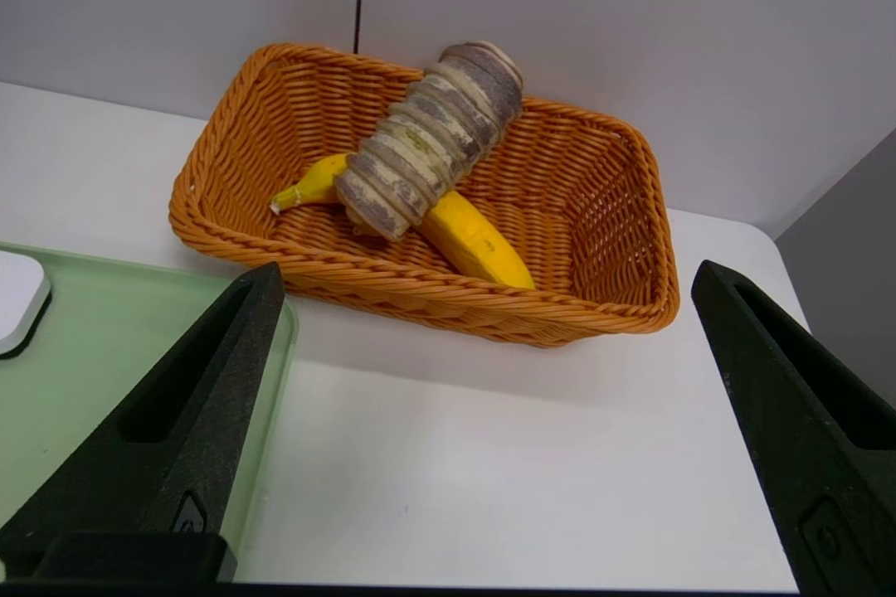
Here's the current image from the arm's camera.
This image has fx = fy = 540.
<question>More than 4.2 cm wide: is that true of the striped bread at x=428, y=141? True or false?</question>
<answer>true</answer>
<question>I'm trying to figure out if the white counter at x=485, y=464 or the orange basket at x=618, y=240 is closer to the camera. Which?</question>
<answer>the white counter</answer>
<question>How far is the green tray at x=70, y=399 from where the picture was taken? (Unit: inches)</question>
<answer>11.8 in</answer>
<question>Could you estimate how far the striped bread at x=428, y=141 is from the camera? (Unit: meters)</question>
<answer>0.342 m</answer>
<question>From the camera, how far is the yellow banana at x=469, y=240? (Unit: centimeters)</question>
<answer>36.3 cm</answer>
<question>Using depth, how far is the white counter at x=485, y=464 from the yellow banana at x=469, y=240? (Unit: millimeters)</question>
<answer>145 mm</answer>
